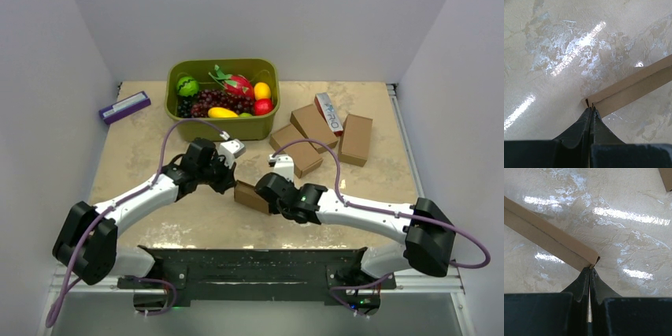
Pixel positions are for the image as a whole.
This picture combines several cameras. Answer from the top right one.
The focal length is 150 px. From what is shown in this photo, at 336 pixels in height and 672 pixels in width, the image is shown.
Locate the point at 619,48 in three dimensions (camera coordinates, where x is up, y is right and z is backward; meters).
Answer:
(0.058, 0.052, -0.245)

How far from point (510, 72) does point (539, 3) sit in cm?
11.3

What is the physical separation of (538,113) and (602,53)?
13.8 centimetres

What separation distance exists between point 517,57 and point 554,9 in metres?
0.092

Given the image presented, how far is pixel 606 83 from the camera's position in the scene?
24.1cm

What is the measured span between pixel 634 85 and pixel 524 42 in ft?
0.559

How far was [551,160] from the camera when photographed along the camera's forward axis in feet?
0.107

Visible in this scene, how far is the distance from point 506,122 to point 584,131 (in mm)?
178

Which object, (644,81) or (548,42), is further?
(548,42)

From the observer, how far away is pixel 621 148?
1.26 inches

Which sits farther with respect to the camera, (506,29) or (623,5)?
(623,5)

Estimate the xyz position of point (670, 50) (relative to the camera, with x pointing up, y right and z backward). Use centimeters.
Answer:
(6.1, 15.1, -25.8)

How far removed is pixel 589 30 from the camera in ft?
0.783

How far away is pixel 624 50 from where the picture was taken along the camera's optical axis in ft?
0.807

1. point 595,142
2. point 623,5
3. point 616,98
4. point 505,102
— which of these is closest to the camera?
point 595,142

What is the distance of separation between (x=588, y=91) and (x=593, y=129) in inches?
5.77

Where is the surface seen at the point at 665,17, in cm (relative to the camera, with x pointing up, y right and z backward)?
(12.1, 14.0, -25.7)

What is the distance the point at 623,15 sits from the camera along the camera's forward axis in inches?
9.71

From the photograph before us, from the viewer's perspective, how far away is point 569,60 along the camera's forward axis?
234mm

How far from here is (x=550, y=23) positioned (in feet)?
0.758

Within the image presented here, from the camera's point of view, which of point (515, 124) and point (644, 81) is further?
point (515, 124)

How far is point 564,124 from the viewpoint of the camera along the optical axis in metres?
0.231

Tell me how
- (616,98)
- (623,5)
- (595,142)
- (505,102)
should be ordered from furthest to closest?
(623,5), (505,102), (616,98), (595,142)
